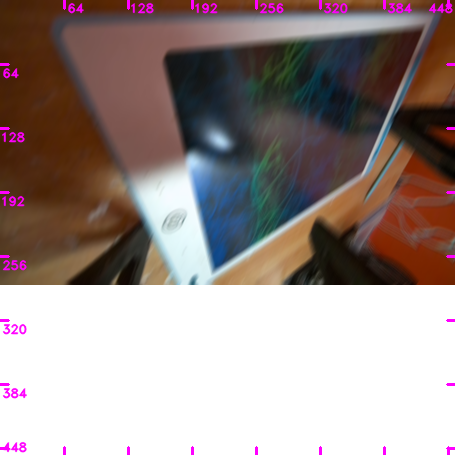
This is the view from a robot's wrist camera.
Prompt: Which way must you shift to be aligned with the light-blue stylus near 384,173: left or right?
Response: Right

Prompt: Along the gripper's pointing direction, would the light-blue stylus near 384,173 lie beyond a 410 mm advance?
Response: No

